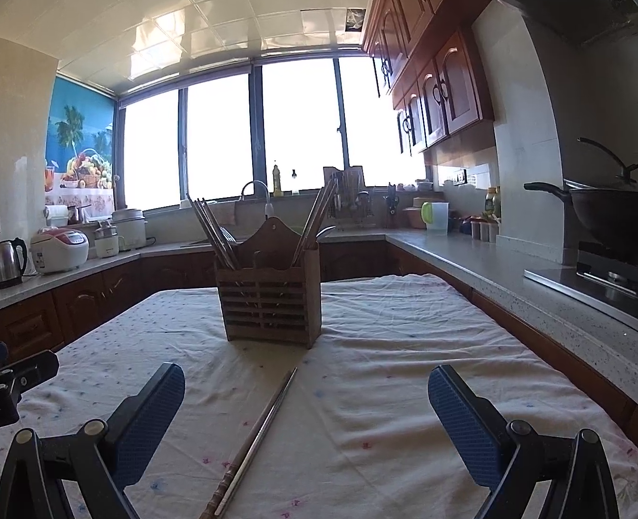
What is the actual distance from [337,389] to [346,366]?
0.167ft

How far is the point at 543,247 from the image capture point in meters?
0.655

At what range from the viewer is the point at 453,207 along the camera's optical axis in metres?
1.795

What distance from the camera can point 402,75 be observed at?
134.8 centimetres

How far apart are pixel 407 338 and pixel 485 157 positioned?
1.327 meters

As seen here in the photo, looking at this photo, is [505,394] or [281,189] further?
[281,189]

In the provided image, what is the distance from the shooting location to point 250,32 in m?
1.613

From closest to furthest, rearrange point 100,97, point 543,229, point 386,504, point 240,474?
point 386,504
point 240,474
point 543,229
point 100,97

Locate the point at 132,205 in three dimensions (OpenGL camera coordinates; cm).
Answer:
(-164.4, 51.2, -220.9)

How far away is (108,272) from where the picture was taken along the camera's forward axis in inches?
48.61

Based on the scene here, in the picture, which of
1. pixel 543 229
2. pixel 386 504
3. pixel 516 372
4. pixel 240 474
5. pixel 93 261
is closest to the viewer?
pixel 386 504

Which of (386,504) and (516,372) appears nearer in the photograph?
(386,504)

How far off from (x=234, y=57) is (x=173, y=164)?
1.056 metres

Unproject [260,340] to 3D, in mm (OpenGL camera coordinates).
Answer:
(-90, -124, -434)

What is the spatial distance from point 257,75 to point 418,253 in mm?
2029

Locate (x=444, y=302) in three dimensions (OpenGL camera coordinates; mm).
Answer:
(251, -82, -543)

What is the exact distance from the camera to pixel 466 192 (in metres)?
1.563

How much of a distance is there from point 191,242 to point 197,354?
5.683 feet

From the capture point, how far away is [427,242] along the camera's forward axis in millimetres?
1079

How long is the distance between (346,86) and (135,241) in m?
1.981

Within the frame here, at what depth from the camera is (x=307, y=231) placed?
1.335ft

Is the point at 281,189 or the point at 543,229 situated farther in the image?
the point at 281,189

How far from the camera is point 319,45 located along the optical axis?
1926 millimetres
